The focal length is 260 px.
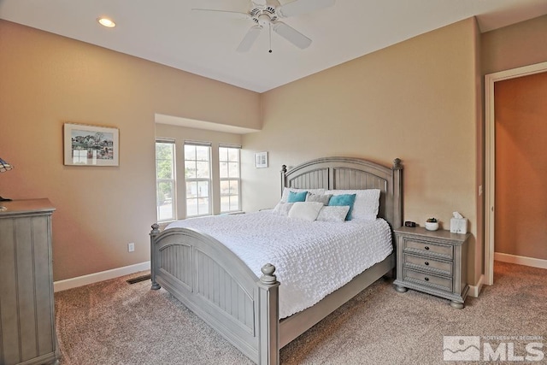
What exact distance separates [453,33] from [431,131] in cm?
107

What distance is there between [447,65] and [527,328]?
2673 millimetres

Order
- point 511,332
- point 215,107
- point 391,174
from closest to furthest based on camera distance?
point 511,332 → point 391,174 → point 215,107

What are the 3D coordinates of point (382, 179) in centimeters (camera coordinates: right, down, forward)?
(145, -5, 345)

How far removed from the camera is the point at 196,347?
203 cm

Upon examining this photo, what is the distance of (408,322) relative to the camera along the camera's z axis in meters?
2.32

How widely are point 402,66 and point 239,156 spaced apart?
3.50m

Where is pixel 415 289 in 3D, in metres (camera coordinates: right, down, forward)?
(1.57, 1.18, 2.86)

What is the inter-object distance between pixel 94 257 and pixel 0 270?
5.80 feet

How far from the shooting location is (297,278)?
1932mm

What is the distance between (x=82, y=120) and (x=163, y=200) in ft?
5.78

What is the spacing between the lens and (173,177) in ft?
15.1

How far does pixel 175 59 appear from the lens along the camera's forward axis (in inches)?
143

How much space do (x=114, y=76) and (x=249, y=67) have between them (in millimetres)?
1845

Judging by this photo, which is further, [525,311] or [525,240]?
[525,240]

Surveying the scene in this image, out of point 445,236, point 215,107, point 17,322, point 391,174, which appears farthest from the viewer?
point 215,107

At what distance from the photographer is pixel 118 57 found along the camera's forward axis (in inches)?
134

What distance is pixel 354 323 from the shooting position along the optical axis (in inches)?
91.4

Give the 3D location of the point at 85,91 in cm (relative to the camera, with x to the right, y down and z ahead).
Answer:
(-232, -112, 320)

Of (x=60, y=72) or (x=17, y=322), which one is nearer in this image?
(x=17, y=322)

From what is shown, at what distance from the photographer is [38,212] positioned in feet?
5.69

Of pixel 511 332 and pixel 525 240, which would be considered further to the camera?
pixel 525 240

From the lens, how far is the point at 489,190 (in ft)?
10.1
